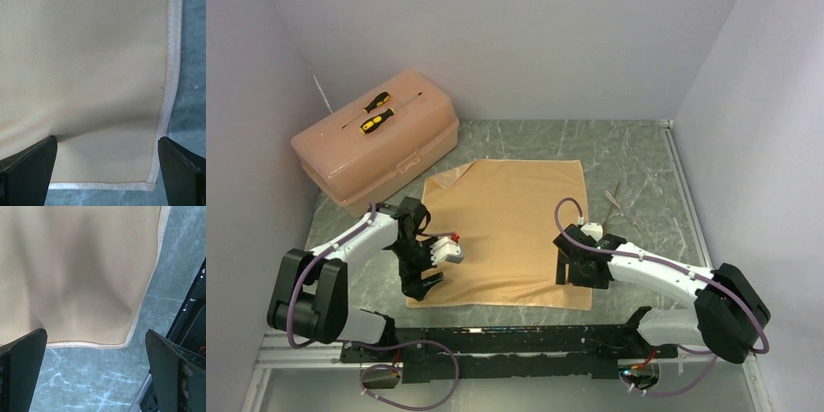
Query: Sideways, where's the napkin seen at (27, 62) compared to the fingertips (m)? Format: JSON Count right as positive.
Result: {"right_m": -0.051}
Query: I'd like the distance from the camera to the napkin seen at (27, 62). Give it in m. Format: JSON
Result: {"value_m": 0.135}
